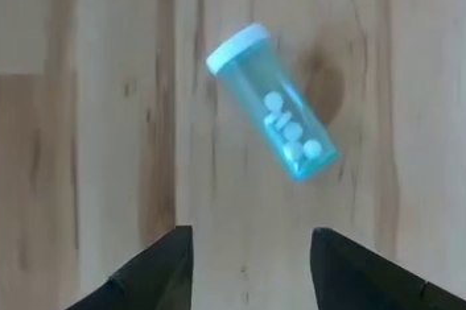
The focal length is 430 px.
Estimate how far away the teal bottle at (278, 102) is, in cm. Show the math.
Real size ~ 6.7 cm
Edge pixels: (229, 38), (328, 166)
Size in the image = sqrt((328 - 229)**2 + (166 - 38)**2) = 162 px
Depth = focal length * real size / size in the image = 430 * 6.7 / 162 = 17.8 cm
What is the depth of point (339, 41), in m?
0.186
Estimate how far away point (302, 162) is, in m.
0.182
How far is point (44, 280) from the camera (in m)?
0.191
